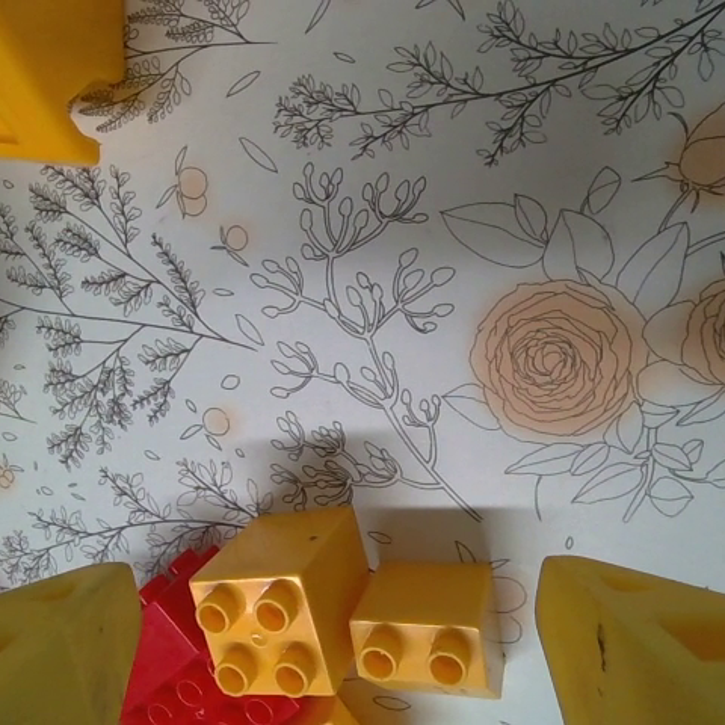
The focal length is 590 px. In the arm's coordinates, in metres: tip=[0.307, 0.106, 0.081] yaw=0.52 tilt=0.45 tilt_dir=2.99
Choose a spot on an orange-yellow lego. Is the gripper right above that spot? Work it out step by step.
Orange-yellow lego: pixel (425, 618)
Spot straight below the gripper: (427, 454)
Error right in the image ≈ 0.006 m
Error up in the image ≈ -0.032 m
Image right, in the arm's axes = (cos(yaw), sin(yaw)) = (cos(0.52), sin(0.52)) = (0.868, 0.497)
Image up, in the arm's axes = (-sin(yaw), cos(yaw)) = (-0.497, 0.868)
Move = error right × image right + error up × image up = 0.006 × (0.868, 0.497) + (-0.032) × (-0.497, 0.868) = (0.021, -0.025) m
Goal = tip + move = (0.307, 0.106) + (0.021, -0.025) = (0.328, 0.081) m
Length of the move = √(0.021² + (-0.025)²) = 0.033 m
Lined up (within 0.02 m)? 0.033 ≥ 0.02, so no
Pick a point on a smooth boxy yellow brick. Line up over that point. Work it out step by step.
Smooth boxy yellow brick: pixel (277, 595)
Spot straight below the gripper: (427, 454)
Error right in the image ≈ -0.025 m
Error up in the image ≈ -0.024 m
Image right, in the arm's axes = (cos(yaw), sin(yaw)) = (cos(0.52), sin(0.52)) = (0.868, 0.497)
Image up, in the arm's axes = (-sin(yaw), cos(yaw)) = (-0.497, 0.868)
Move = error right × image right + error up × image up = -0.025 × (0.868, 0.497) + (-0.024) × (-0.497, 0.868) = (-0.010, -0.033) m
Goal = tip + move = (0.307, 0.106) + (-0.010, -0.033) = (0.297, 0.073) m
Length of the move = √((-0.010)² + (-0.033)²) = 0.034 m
Lined up before the move (within 0.02 m)? 0.034 ≥ 0.02, so no
